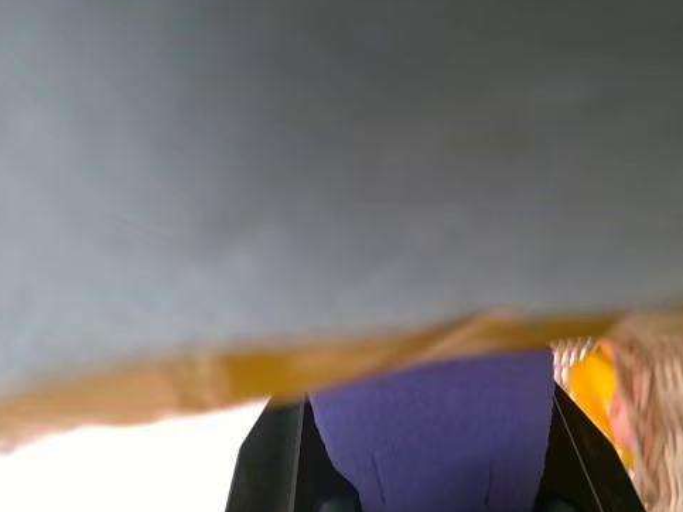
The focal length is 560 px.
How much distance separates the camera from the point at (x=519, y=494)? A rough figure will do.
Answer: It's 7 centimetres away.
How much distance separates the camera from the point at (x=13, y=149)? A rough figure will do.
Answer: It's 15 centimetres away.
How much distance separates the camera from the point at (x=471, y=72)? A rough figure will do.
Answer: It's 13 centimetres away.
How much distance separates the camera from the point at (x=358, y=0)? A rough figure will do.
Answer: It's 13 centimetres away.
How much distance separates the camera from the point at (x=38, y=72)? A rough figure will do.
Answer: It's 14 centimetres away.
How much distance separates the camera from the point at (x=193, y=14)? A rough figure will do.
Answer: It's 13 centimetres away.
